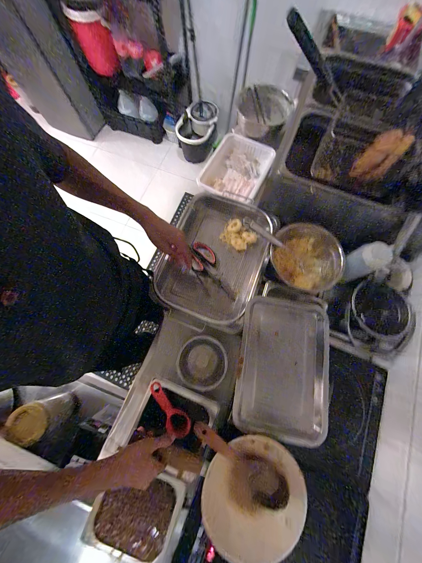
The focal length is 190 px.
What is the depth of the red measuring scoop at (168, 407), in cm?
43.7
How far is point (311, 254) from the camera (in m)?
0.525
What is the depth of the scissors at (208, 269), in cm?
60.5
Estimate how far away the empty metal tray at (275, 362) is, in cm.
47.8
